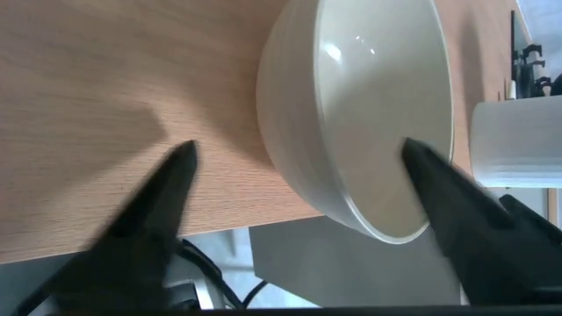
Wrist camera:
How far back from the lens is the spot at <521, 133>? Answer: Roughly 44.8 cm.
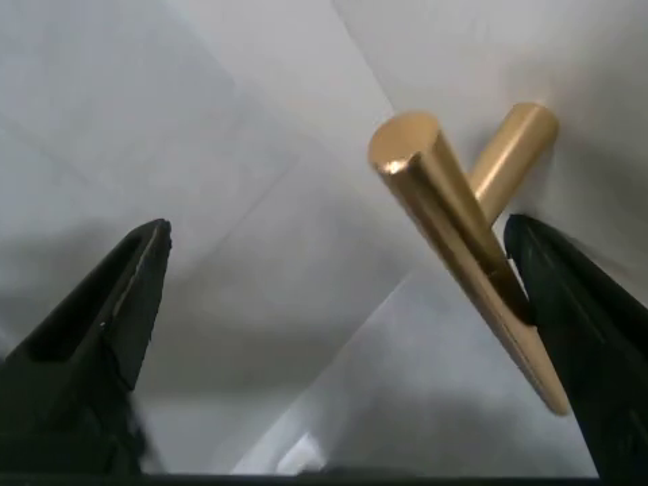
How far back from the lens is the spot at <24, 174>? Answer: Roughly 45.3 cm.
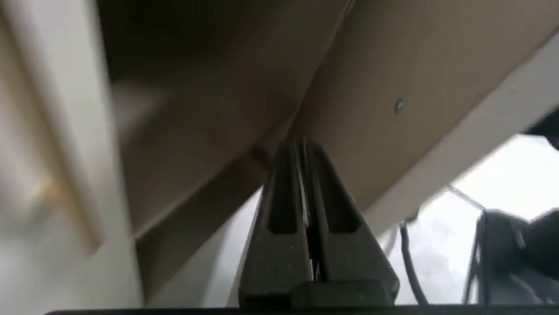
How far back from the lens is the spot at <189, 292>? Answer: Roughly 60.7 cm.
